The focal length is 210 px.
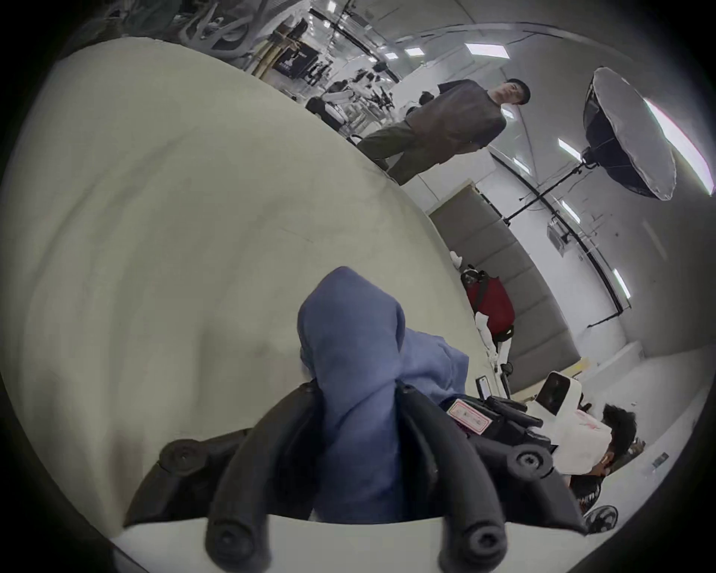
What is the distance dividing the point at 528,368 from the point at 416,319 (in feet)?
2.545

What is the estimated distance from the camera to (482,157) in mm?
2578

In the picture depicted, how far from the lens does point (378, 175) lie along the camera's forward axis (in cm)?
82.7

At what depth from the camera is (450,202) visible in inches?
46.22

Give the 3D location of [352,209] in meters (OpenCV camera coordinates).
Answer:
(-0.013, -0.148, 0.386)

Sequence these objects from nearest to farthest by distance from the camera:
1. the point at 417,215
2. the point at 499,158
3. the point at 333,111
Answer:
1. the point at 417,215
2. the point at 333,111
3. the point at 499,158

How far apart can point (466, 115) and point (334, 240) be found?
1.340 m

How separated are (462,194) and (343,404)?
136.9cm

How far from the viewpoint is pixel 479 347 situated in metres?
0.603

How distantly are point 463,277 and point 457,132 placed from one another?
0.915 metres

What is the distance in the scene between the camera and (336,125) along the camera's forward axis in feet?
9.208

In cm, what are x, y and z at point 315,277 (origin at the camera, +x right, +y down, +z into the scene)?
(-4.4, -1.0, 21.3)

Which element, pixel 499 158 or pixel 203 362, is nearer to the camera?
pixel 203 362

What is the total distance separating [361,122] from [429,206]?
195.2 centimetres

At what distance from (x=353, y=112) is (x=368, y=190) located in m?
3.703

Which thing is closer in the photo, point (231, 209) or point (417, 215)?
point (231, 209)

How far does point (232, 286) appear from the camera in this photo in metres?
0.139

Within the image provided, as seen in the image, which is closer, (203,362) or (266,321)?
(203,362)

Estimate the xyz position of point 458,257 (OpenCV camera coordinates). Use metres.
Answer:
(0.495, -0.149, 0.980)

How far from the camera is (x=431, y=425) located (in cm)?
6.4

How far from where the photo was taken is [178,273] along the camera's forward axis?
109 millimetres

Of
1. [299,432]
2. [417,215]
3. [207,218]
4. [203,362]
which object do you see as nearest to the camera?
[299,432]

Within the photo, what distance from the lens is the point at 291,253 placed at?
0.205m
